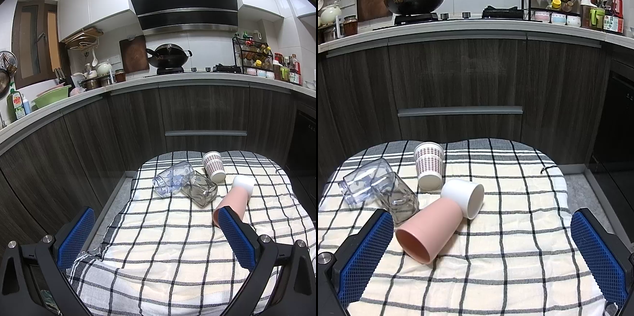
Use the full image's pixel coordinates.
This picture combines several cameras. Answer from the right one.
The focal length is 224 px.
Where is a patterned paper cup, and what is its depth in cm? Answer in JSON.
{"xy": [429, 165], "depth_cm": 46.7}
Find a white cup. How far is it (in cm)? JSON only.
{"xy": [462, 197], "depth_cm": 37.9}
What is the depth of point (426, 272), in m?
0.309
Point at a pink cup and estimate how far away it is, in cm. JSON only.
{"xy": [429, 232], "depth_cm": 30.7}
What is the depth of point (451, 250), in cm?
35.0
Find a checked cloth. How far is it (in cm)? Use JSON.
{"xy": [478, 279], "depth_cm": 30.1}
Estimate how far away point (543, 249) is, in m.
0.344
